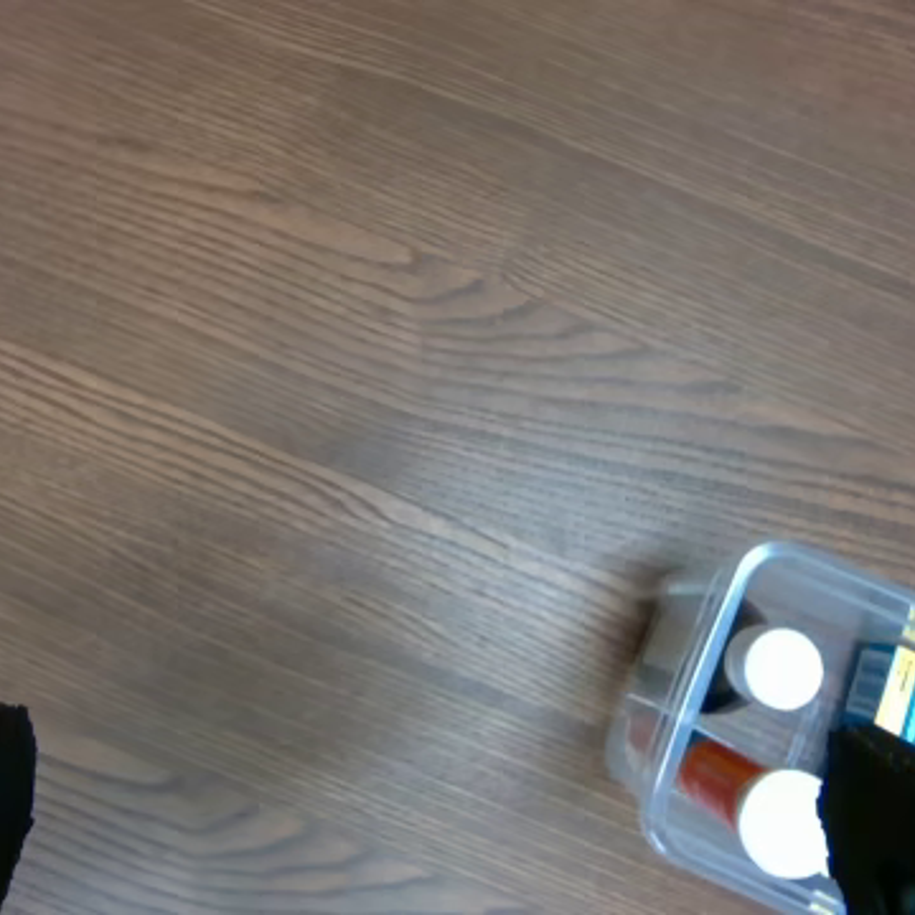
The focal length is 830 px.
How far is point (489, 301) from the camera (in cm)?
43.2
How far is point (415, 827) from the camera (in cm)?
39.6
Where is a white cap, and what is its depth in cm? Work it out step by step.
Position in the image: (773, 659)
Edges: (725, 664), (821, 673)
Span in pixels = √((821 − 725)² + (673 − 664)²) = 96 px
True span ≈ 3.4 cm
Distance from the camera = focal length × true span / span in pixels = 830 × 3.4 / 96 = 29.4 cm
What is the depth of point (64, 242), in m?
0.418
